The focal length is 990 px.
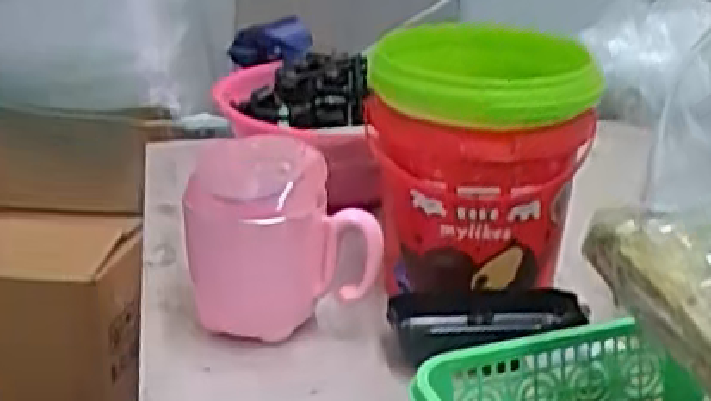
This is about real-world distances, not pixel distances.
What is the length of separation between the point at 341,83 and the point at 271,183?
0.632ft

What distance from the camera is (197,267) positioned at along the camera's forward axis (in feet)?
1.826

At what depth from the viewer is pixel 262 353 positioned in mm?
559

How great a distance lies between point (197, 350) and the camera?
0.565 meters

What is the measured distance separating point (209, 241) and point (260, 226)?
3.4cm

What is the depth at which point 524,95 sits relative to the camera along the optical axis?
0.529 m

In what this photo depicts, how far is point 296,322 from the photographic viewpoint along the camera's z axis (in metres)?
0.585

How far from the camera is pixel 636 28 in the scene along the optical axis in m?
0.938

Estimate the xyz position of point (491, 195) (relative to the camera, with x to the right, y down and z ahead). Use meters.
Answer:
(0.076, -0.003, 0.547)

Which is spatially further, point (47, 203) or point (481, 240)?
point (47, 203)

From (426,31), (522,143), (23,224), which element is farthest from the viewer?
(23,224)

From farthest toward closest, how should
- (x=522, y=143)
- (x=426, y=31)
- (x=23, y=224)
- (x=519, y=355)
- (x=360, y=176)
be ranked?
(x=23, y=224)
(x=360, y=176)
(x=426, y=31)
(x=522, y=143)
(x=519, y=355)

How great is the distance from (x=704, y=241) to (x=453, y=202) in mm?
212

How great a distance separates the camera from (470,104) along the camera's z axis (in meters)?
0.529

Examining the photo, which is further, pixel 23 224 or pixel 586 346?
pixel 23 224

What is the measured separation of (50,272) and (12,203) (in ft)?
0.978

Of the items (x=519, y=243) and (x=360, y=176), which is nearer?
(x=519, y=243)

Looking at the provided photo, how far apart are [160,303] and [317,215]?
137mm

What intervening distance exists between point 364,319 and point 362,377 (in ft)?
0.160

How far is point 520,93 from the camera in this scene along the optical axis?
1.731ft

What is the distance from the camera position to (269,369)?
1.791 ft

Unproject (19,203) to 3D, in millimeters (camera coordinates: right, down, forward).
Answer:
(-604, 6, 1806)

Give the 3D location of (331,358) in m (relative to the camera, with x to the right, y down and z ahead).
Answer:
(-0.013, 0.089, 0.558)
